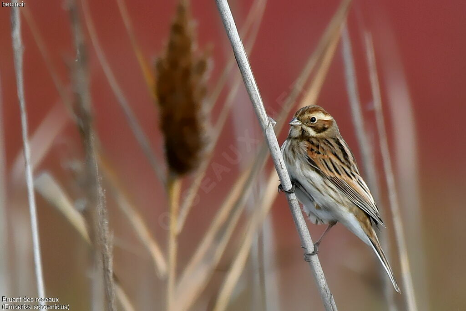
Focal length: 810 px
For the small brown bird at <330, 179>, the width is five centimetres.
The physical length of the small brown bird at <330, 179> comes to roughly fifteen centimetres.
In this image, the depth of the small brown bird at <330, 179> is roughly sixty-one centimetres.
